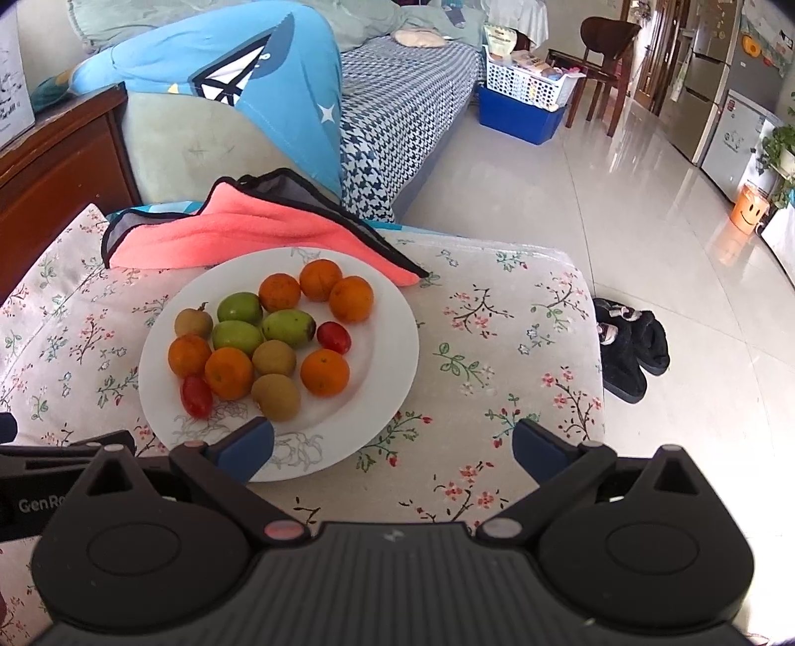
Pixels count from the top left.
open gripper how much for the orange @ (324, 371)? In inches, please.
1.2
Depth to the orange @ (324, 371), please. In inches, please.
8.6
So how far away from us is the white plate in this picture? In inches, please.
8.3
